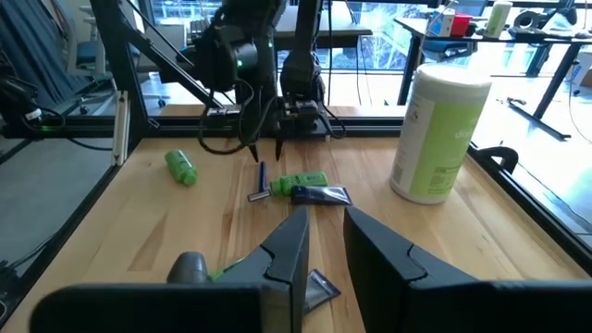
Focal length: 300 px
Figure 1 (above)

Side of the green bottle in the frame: left.
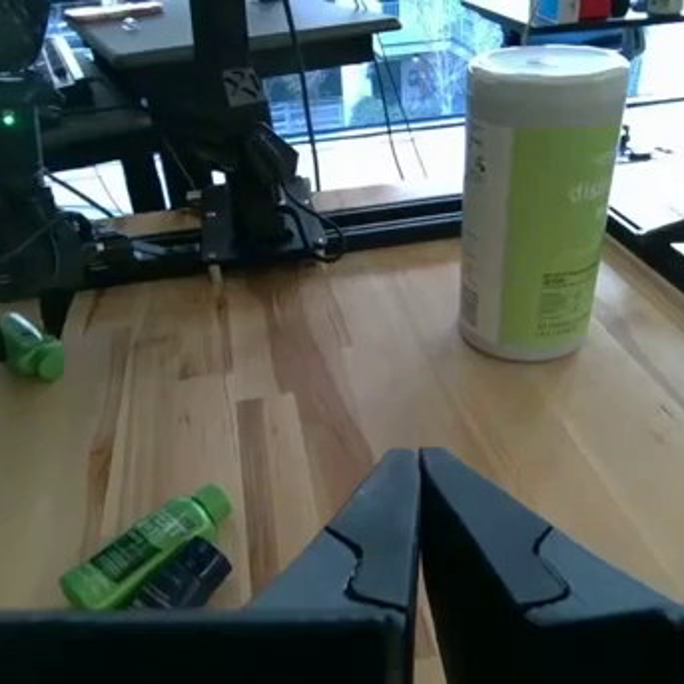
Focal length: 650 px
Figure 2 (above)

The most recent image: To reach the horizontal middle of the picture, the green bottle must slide right.
